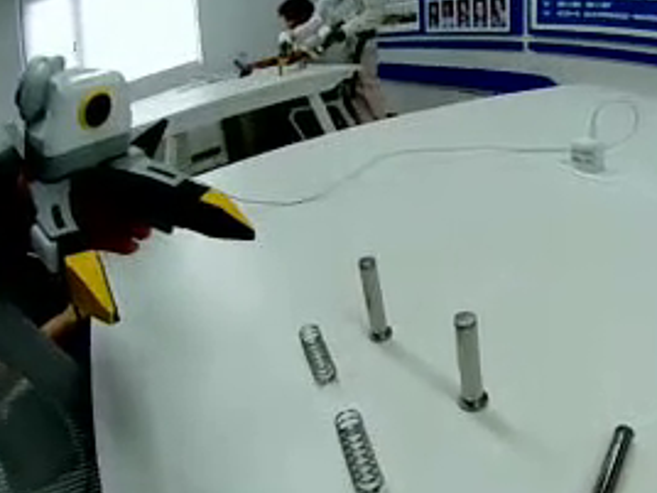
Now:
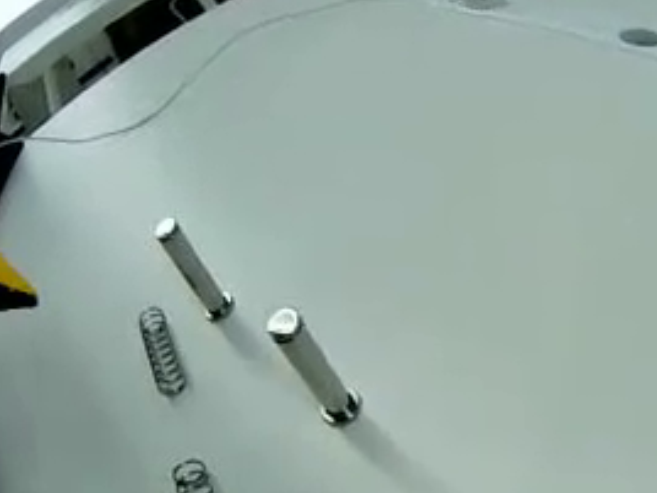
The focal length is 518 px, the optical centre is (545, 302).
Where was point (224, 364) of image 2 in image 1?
[373, 368]
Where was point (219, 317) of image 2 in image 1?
[378, 339]
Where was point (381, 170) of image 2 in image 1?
[510, 271]
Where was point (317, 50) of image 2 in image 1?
[454, 181]
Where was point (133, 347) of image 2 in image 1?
[293, 345]
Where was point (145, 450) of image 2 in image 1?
[299, 402]
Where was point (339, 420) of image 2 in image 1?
[472, 408]
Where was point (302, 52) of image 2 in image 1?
[441, 180]
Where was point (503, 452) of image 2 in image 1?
[587, 439]
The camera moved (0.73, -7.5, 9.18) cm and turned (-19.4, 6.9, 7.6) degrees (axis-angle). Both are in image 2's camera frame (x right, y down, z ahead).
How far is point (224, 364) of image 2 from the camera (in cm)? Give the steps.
In image 1: (373, 368)
Lens distortion: too large to triangulate
Depth ≈ 20.3 cm
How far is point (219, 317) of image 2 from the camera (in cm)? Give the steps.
In image 1: (378, 339)
Lens distortion: too large to triangulate
Depth ≈ 21.9 cm
